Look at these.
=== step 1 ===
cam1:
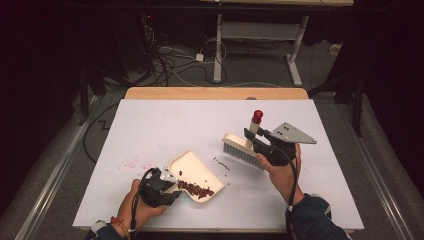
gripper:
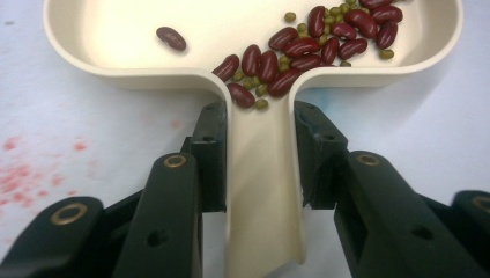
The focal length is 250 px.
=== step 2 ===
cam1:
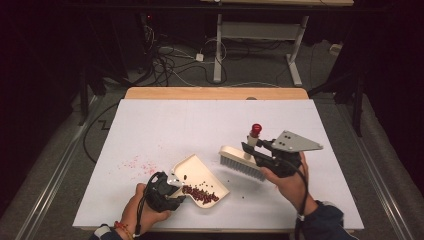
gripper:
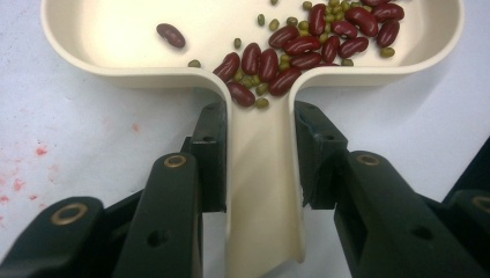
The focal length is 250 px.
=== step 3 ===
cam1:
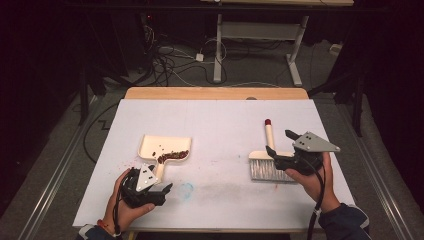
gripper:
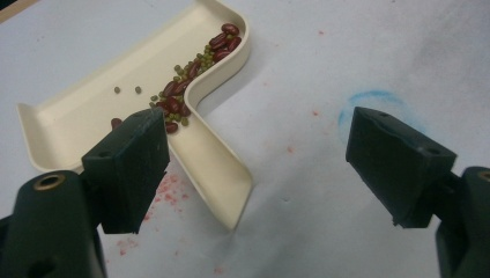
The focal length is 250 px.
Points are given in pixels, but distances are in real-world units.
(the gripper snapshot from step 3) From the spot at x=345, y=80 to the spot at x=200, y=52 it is 11cm.
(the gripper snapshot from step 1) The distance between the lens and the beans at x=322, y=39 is 11cm.
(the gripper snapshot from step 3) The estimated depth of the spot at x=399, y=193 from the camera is 8cm.
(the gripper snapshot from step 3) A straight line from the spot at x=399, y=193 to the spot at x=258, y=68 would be 13cm long.
